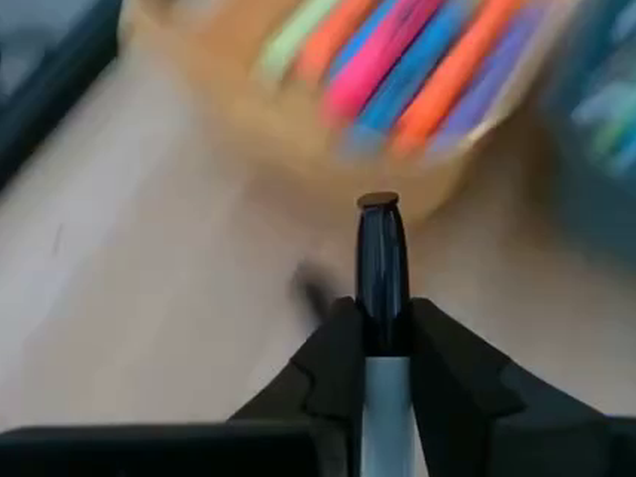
Query: I'm wondering how far the black marker near [378, 265] is from the spot at [620, 109]. (in mm) Leave out the unit.
Result: 178
Query: Estimate depth: the spot at [376, 207]. (in mm) Leave out the unit.
Result: 95
Query: Which one is deeper in the image, the spot at [632, 150] or the black marker near [378, 265]?
Result: spot at [632, 150]
Query: Taking depth into account, what's the distance between the spot at [409, 241] and the spot at [413, 384]? (in mm) Leave out the unit.
Result: 119
Query: What depth does the camera see the spot at [299, 289] at? (in mm) Leave out the unit.
Result: 202
Query: What's the distance from my viewpoint to the spot at [409, 241]? (in mm) Leave out the unit.
Result: 205
